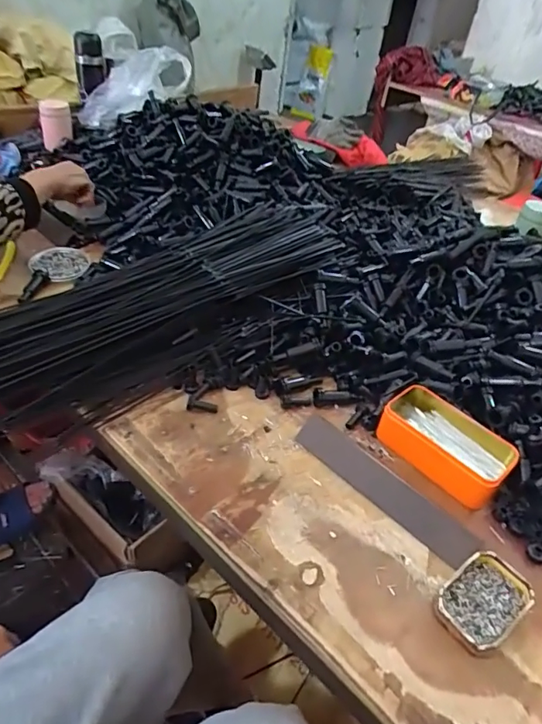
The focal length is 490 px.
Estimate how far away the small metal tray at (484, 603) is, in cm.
45.2
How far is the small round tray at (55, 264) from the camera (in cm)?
81.1
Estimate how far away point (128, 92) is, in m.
1.11
